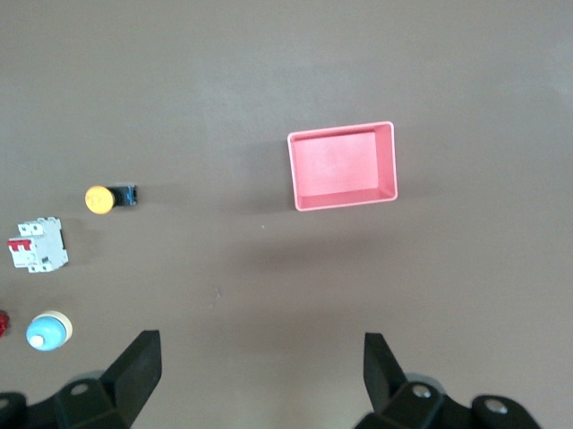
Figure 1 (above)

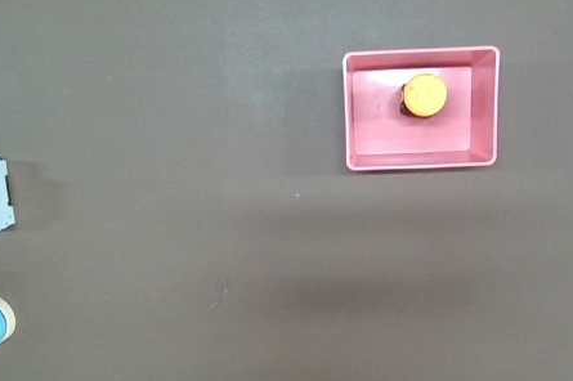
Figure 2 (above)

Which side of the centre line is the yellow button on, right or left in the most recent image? Right.
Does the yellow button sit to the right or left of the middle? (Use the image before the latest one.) Left.
